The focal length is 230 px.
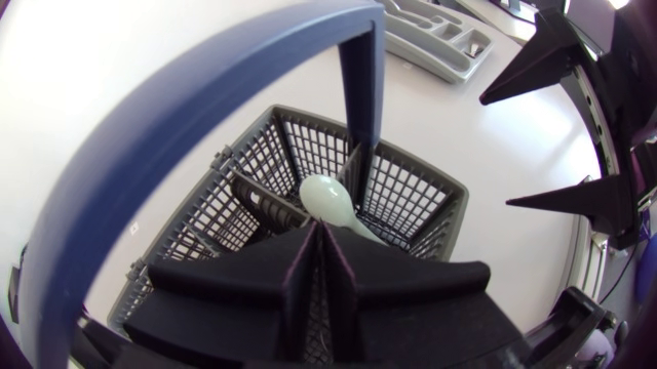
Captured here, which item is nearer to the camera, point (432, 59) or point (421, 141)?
point (421, 141)

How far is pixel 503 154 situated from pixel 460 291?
0.328 meters

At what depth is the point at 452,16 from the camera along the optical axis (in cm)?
43.3

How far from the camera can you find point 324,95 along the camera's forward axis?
0.346 meters

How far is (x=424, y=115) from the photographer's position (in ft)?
1.007

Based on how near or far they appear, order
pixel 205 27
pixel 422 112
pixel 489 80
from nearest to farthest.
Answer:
1. pixel 422 112
2. pixel 489 80
3. pixel 205 27

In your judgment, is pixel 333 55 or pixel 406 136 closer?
pixel 406 136

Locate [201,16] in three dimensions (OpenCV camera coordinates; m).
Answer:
(-0.315, -0.406, 0.472)

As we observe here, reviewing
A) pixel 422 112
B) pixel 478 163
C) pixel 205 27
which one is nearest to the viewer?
pixel 478 163

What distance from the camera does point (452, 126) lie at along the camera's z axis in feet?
0.957

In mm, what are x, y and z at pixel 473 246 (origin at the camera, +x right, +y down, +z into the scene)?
(169, 87, 203)

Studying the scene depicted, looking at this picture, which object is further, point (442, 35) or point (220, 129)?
point (442, 35)

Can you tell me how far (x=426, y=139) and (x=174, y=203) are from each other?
1.144 feet

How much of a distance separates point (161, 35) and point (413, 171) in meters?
0.632

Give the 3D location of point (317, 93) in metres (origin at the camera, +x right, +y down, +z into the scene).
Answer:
(-0.002, -0.114, 0.350)

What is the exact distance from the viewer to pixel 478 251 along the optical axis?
19.9cm

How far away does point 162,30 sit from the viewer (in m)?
0.412

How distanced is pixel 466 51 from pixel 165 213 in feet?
2.113

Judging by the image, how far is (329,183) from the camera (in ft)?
0.385

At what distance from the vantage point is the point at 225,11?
0.513 metres

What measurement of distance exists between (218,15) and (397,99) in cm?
54.4

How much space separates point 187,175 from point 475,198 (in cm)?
37.9

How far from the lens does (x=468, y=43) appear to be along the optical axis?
415 millimetres
